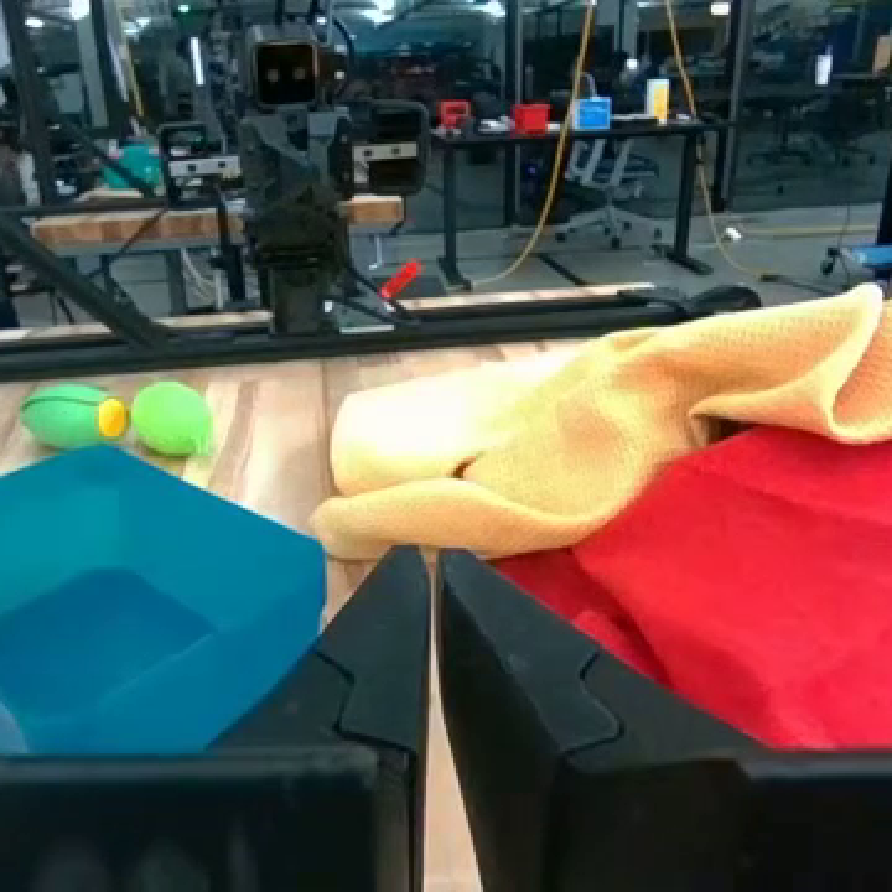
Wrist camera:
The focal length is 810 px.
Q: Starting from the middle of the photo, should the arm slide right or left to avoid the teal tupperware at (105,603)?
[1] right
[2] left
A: 1
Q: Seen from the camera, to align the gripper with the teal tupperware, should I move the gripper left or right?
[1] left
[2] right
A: 1
